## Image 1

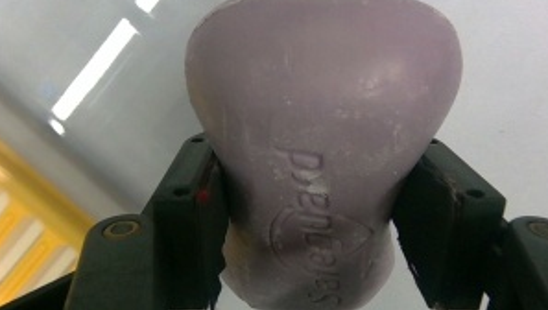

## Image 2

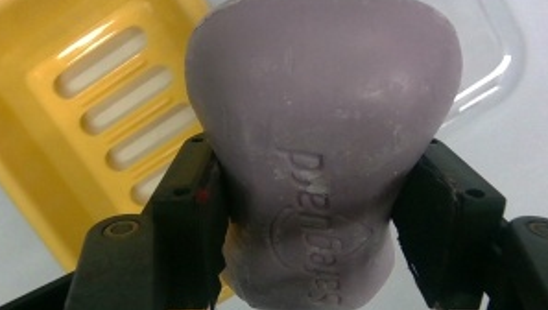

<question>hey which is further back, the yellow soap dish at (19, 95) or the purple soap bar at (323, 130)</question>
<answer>the yellow soap dish</answer>
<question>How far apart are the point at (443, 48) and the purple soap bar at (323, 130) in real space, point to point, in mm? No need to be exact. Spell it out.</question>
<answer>twenty-eight millimetres</answer>
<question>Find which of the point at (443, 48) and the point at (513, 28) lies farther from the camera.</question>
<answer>the point at (513, 28)</answer>
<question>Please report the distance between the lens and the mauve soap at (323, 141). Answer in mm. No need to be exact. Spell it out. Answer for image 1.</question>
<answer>sixty-nine millimetres</answer>
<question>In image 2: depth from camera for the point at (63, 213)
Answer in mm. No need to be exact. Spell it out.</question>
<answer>one hundred forty-seven millimetres</answer>
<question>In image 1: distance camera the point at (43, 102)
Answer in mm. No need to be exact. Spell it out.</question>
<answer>one hundred fifty-seven millimetres</answer>
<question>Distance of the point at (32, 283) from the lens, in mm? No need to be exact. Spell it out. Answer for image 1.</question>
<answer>one hundred sixty-two millimetres</answer>
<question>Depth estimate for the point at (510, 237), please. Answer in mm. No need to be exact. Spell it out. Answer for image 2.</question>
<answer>sixty-seven millimetres</answer>
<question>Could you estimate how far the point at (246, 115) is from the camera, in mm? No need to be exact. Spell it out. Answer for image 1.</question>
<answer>sixty-nine millimetres</answer>
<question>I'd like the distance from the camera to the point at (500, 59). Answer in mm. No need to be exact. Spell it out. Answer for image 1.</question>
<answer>one hundred fifty millimetres</answer>
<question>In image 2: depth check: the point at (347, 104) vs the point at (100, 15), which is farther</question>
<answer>the point at (100, 15)</answer>
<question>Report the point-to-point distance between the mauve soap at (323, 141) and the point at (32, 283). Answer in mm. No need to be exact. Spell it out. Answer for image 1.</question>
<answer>one hundred fifty-two millimetres</answer>
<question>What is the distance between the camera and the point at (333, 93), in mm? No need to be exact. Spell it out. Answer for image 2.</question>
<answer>sixty-six millimetres</answer>
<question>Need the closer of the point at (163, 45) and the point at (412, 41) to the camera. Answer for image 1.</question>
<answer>the point at (412, 41)</answer>
